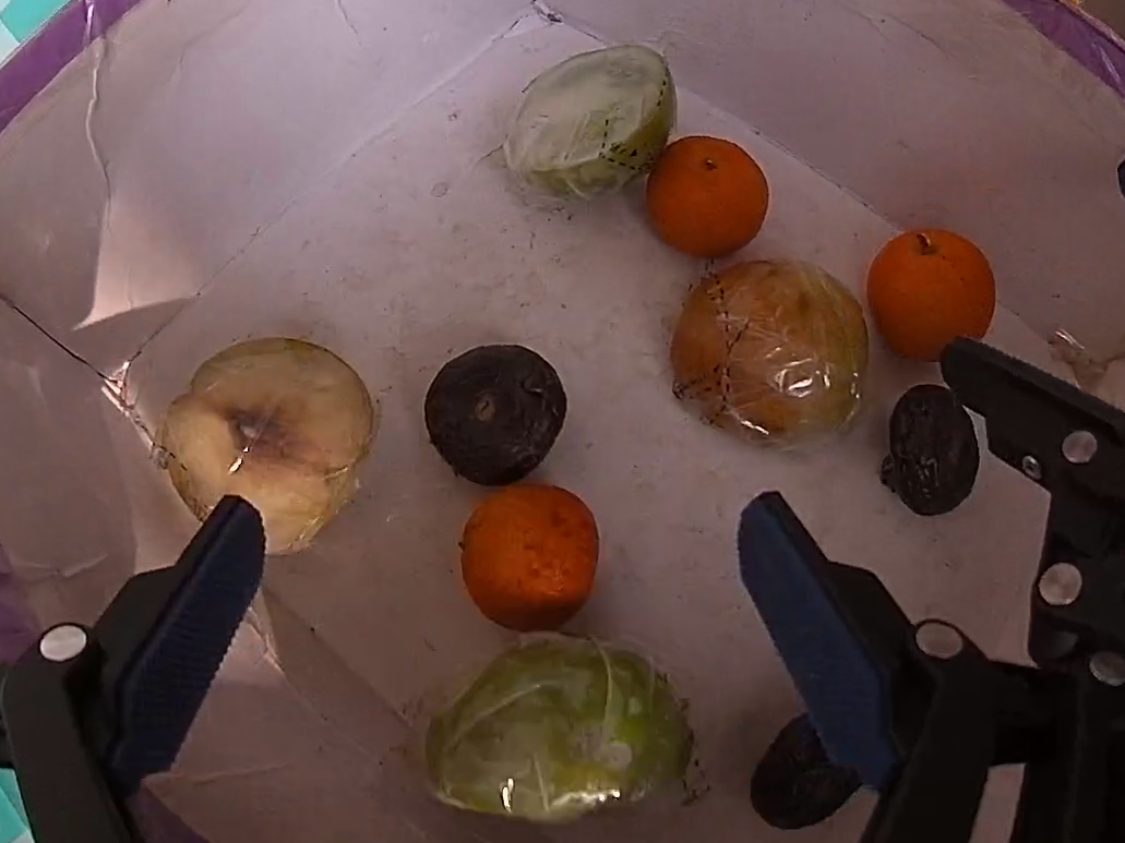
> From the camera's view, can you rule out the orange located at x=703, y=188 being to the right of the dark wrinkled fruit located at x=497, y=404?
no
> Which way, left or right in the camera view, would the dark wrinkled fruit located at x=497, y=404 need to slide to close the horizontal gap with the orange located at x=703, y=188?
right
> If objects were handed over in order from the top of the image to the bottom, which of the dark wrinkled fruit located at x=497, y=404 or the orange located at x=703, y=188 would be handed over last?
the dark wrinkled fruit
